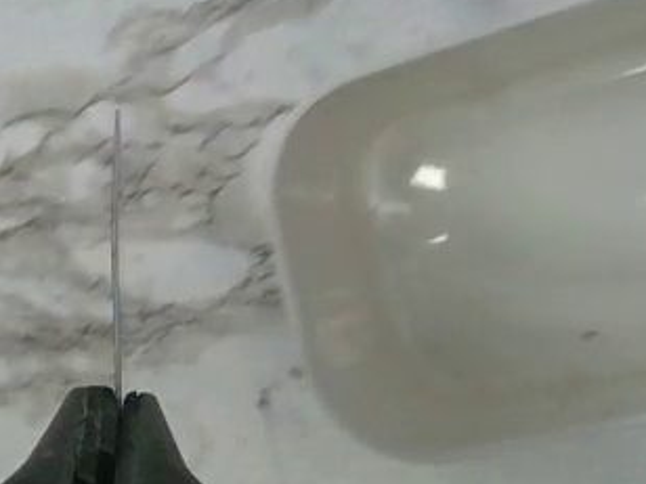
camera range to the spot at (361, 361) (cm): 32.2
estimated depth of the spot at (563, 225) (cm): 30.3
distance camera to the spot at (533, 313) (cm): 30.7
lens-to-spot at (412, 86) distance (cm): 31.2
